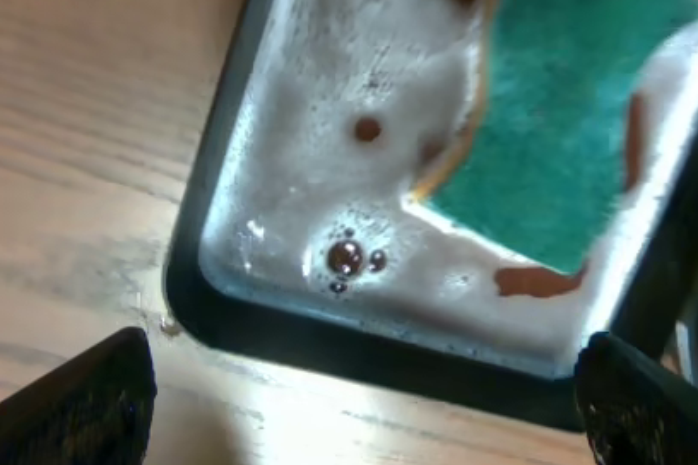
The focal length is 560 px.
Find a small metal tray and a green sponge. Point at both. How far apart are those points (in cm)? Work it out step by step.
Small metal tray: pixel (418, 334), depth ≈ 22.7 cm
Green sponge: pixel (589, 5), depth ≈ 18.6 cm
Difference across the image ≈ 13.4 cm
Depth difference = 22.7 - 18.6 = 4.1 cm
Distance = √(difference across the image² + depth difference²) = √(13.4² + 4.1²) = 14.0 cm
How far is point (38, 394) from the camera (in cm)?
6.8
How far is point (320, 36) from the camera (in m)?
0.199
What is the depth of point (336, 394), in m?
0.240
